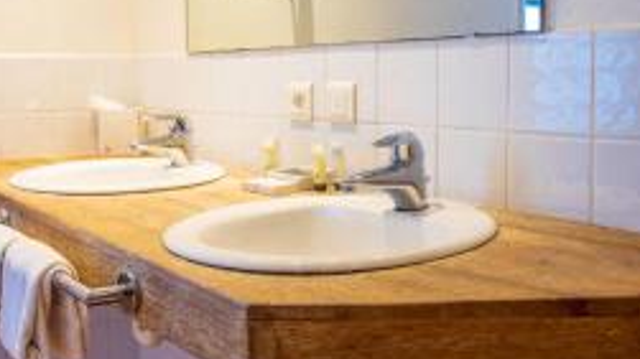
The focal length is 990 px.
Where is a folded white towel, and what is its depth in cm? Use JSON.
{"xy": [39, 309], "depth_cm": 173.2}
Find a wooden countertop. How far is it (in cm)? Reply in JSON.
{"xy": [391, 291], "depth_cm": 134.9}
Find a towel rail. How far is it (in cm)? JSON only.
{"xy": [77, 286], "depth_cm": 167.3}
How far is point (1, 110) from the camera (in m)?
2.928
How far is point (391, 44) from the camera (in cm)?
210.5
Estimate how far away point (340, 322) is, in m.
1.294
